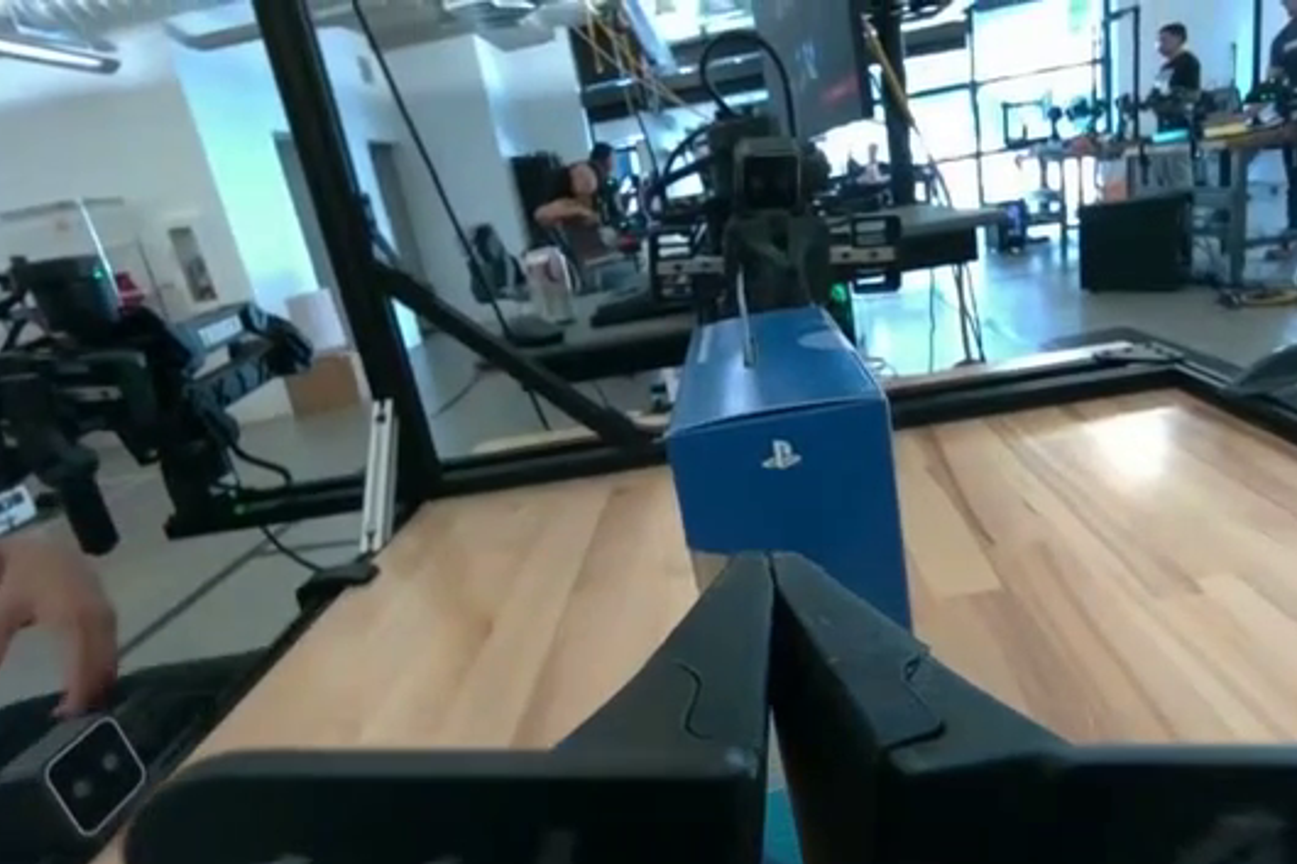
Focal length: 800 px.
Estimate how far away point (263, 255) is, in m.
4.91
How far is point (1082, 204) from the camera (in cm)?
426.9
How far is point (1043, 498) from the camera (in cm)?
55.8
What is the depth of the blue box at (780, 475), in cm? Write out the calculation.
Actual span ≈ 6.3 cm
Opposite edges: (677, 487), (891, 464)
Span in pixels = sqrt((891 - 677)^2 + (487 - 464)^2) = 215 px
Distance = focal length * actual span / span in pixels = 800 * 6.3 / 215 = 23.4 cm
